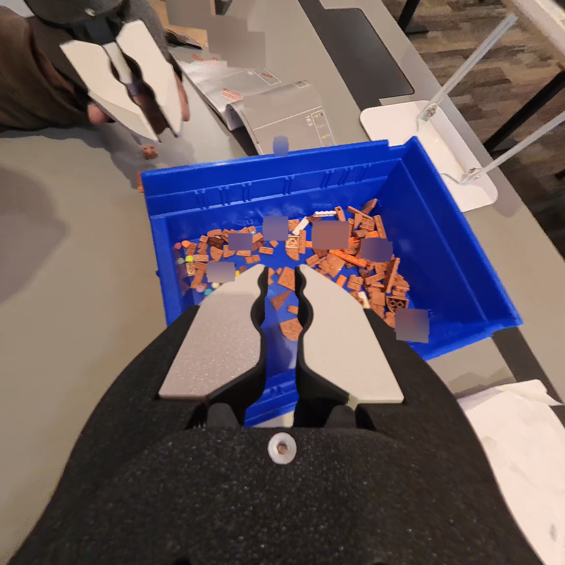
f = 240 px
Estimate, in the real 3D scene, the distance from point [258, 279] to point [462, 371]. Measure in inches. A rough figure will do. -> Roughly 12 in in a straight line.
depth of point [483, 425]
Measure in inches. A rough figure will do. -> The camera is 10 in from point [483, 425].
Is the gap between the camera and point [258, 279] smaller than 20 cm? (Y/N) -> Y
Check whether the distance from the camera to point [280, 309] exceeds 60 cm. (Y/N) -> N
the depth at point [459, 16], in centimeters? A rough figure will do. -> Looks like 216 cm.
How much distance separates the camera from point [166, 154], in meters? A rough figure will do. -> 0.33 m, roughly.
